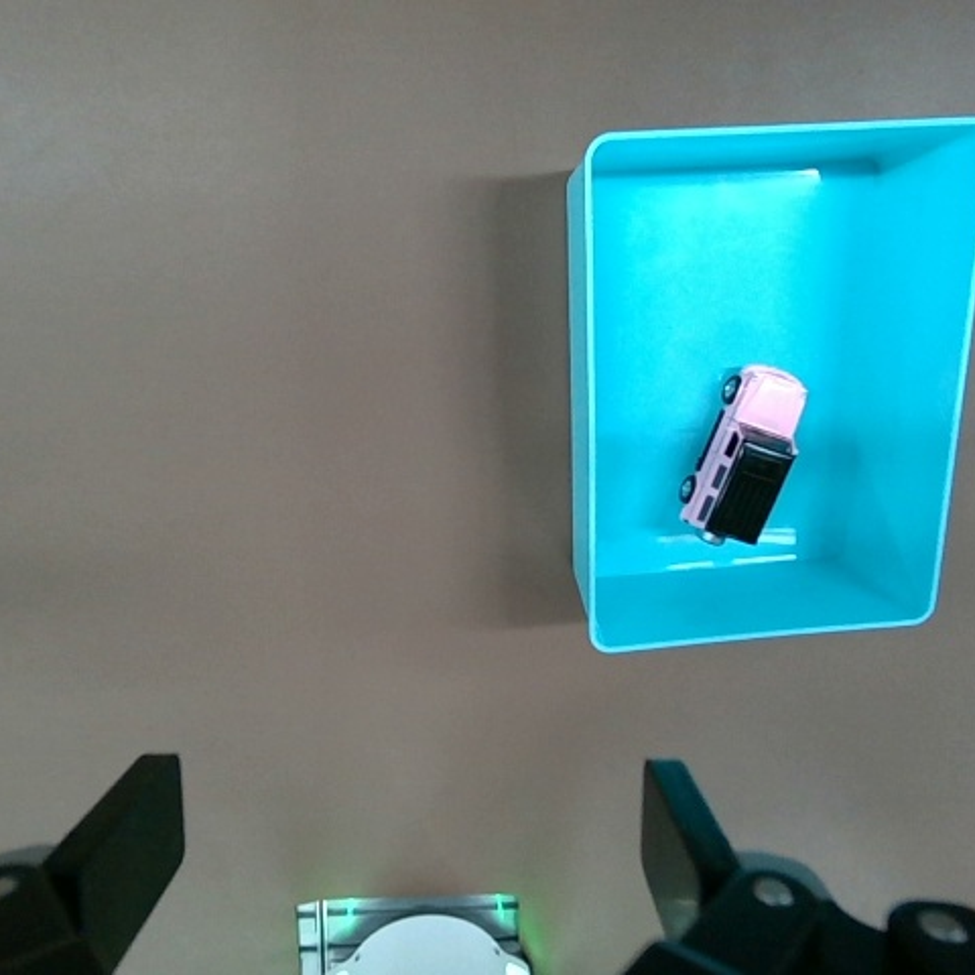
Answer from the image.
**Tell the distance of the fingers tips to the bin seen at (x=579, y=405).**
~39.0cm

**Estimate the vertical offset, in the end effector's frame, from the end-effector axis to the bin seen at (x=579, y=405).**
up by 7.4cm

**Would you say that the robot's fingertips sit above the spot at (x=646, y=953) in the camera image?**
yes

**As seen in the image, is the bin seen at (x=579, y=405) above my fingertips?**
yes

